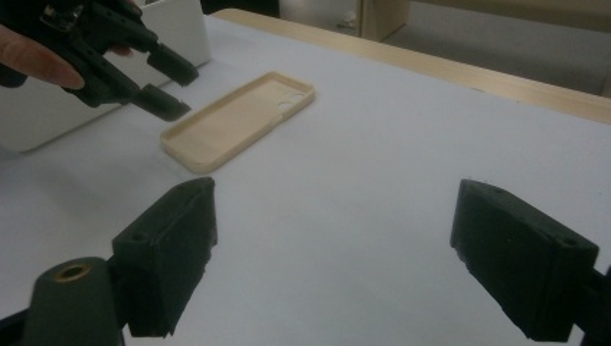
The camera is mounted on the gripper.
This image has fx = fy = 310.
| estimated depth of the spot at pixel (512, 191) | 0.255 meters |
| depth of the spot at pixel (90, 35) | 0.235 meters |
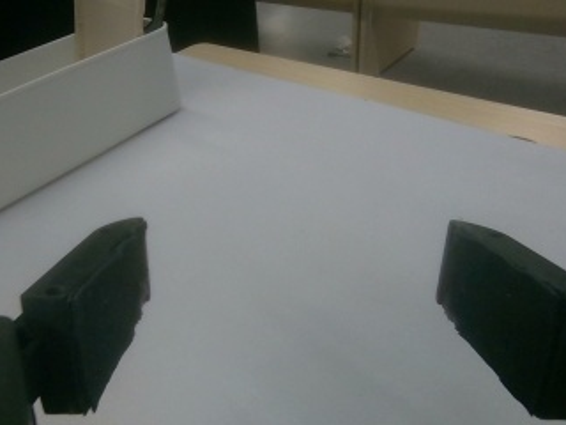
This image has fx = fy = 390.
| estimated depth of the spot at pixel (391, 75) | 2.030 meters |
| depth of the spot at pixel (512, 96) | 1.759 meters |
